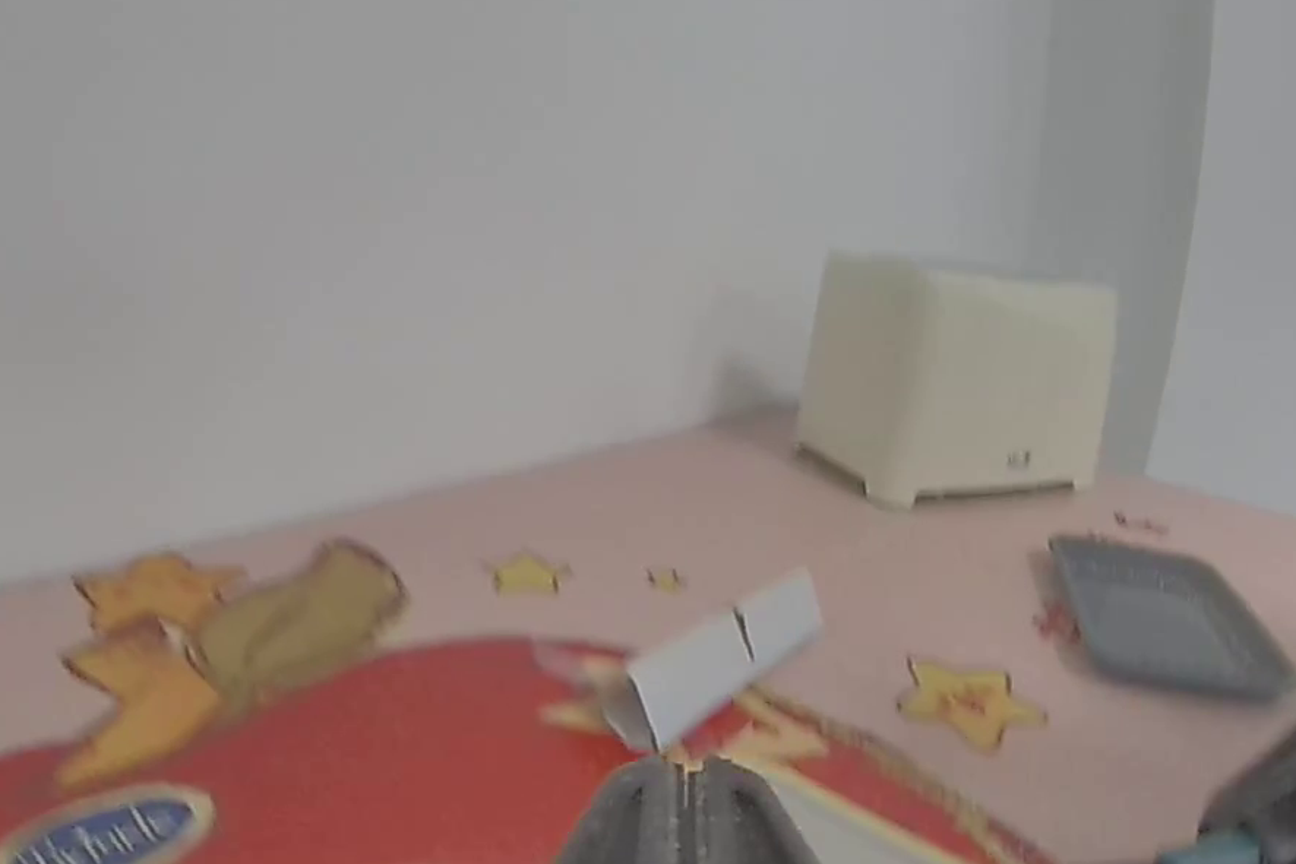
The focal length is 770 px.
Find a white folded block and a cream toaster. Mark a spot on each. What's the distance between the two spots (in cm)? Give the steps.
White folded block: at (721, 665), depth ≈ 27.0 cm
Cream toaster: at (951, 379), depth ≈ 49.1 cm
Gap across the image ≈ 19.7 cm
Depth gap = 49.1 − 27.0 = 22.1 cm
Total distance = √(gap across the image² + depth gap²) = √(19.7² + 22.1²) = 29.6 cm
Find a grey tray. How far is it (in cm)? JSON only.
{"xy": [1165, 619], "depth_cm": 36.5}
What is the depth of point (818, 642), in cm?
32.5
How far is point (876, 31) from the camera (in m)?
0.736
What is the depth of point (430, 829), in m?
0.193
